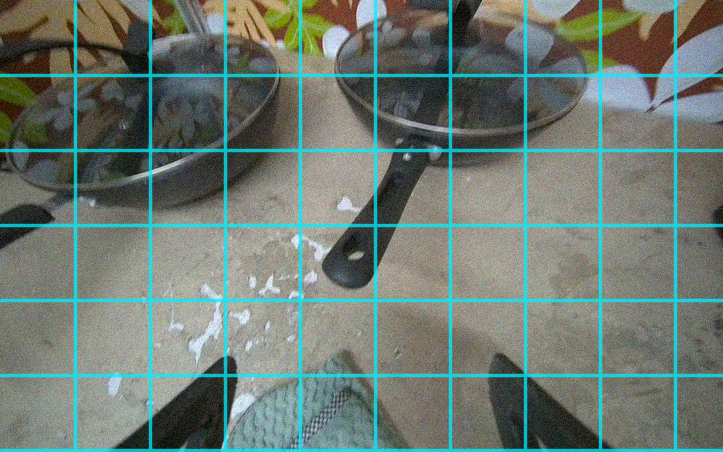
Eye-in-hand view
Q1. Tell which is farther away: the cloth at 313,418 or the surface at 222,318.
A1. The surface at 222,318

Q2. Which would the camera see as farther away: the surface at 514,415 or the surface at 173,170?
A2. The surface at 173,170

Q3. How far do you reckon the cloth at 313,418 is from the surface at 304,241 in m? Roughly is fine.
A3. About 0.16 m

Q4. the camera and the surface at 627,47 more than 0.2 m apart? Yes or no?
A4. Yes

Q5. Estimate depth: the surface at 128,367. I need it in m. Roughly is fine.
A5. About 0.23 m

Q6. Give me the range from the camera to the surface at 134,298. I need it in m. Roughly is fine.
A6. About 0.27 m

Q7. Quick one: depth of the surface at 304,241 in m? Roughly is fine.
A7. About 0.30 m

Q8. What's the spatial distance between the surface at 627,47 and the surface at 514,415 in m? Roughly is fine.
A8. About 0.56 m

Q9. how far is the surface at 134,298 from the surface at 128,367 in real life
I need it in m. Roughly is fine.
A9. About 0.07 m

